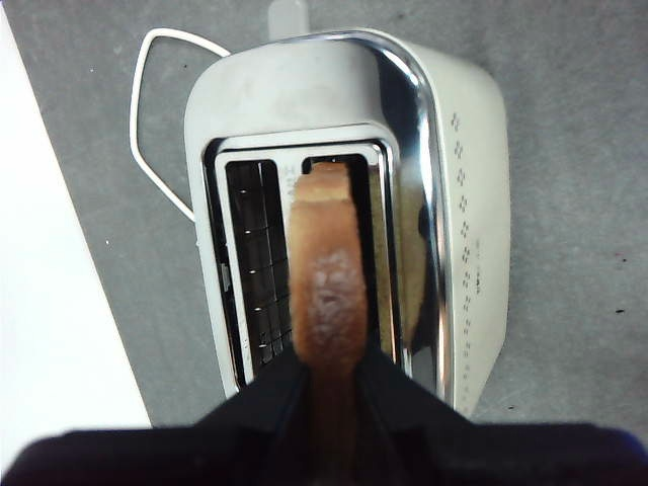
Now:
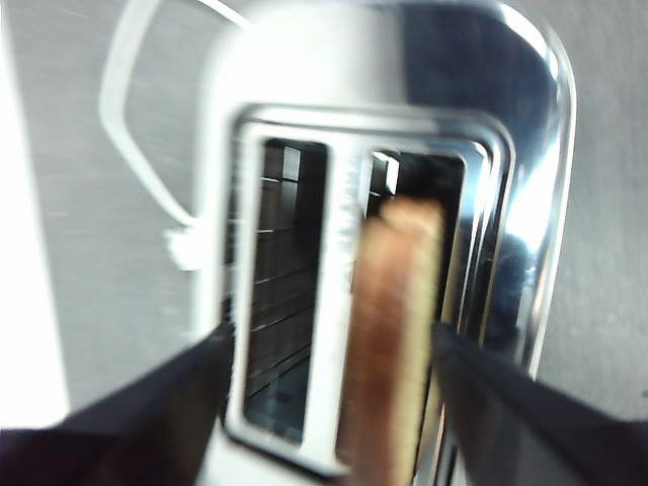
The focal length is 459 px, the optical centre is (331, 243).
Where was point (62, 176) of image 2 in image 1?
[105, 209]
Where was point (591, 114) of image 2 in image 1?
[525, 79]
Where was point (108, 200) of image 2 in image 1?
[145, 223]
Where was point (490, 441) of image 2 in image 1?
on the gripper
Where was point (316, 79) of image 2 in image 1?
[253, 112]
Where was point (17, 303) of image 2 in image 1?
[88, 321]
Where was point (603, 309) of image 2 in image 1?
[567, 249]
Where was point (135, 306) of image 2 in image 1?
[183, 309]
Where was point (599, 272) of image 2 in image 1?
[557, 218]
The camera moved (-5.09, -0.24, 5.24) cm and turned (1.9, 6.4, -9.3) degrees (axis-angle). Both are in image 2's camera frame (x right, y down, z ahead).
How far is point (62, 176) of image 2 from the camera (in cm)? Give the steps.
Match in image 1: (105, 209)
Lens distortion: small
With the camera's turn undone = (105, 209) rotated by (-1.9, -6.4, 9.3) degrees = (46, 180)
Shift in x = 46 - 62 = -16 px
Pixels from centre = 46 - 331 = -285 px
Depth = (focal length × move right - pixels from centre × move ahead) / shift = (459 × (-5.09) - (-285) × 5.24) / (-16) = (-2336.31 - (-1493.4)) / (-16) = -842.91 / (-16) = 52.7 cm
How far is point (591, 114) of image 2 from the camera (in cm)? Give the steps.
Match in image 1: (525, 79)
Lens distortion: small
With the camera's turn undone = (525, 79) rotated by (-1.9, -6.4, 9.3) degrees = (487, 130)
Shift in x = 487 - 591 = -104 px
Pixels from centre = 487 - 331 = 156 px
Depth = (focal length × move right - pixels from centre × move ahead) / shift = (459 × (-5.09) - 156 × 5.24) / (-104) = (-2336.31 - 817.44) / (-104) = -3153.75 / (-104) = 30.3 cm
